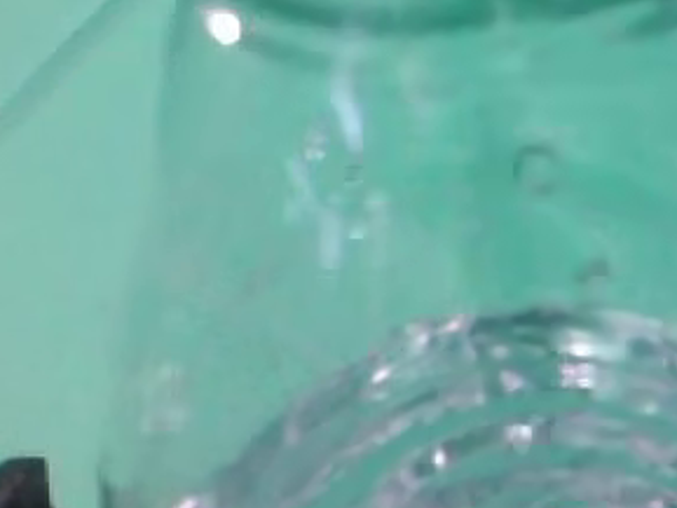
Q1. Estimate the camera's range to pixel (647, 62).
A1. Approximately 34.3 cm.

